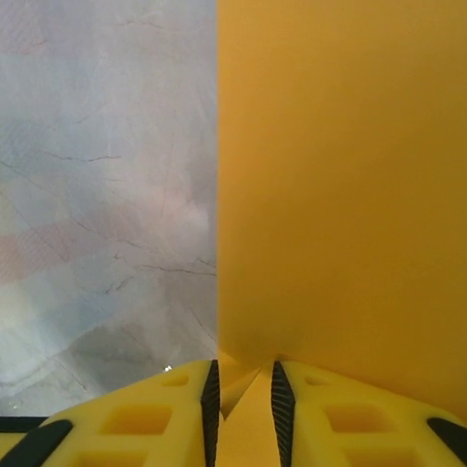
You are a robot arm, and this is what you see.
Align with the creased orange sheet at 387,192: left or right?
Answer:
Right
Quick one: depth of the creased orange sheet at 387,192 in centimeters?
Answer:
Approximately 6.4 centimeters
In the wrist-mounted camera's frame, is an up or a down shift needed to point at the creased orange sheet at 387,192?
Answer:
Up
